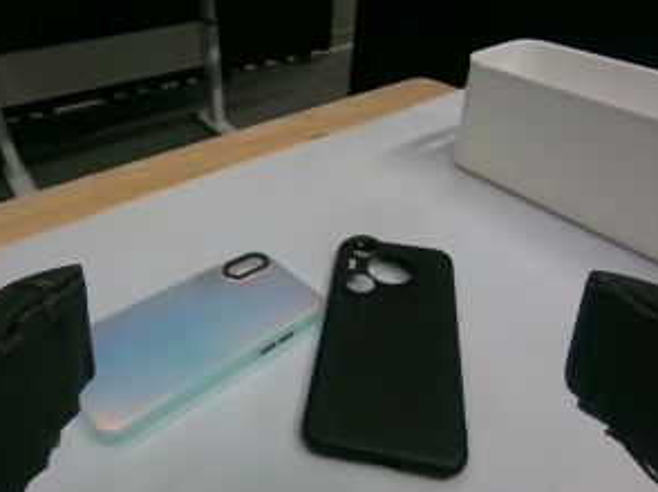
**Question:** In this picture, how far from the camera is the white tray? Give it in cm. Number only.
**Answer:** 32.5

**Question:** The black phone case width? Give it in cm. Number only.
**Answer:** 7.5

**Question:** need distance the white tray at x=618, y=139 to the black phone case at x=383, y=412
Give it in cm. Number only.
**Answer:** 25.3

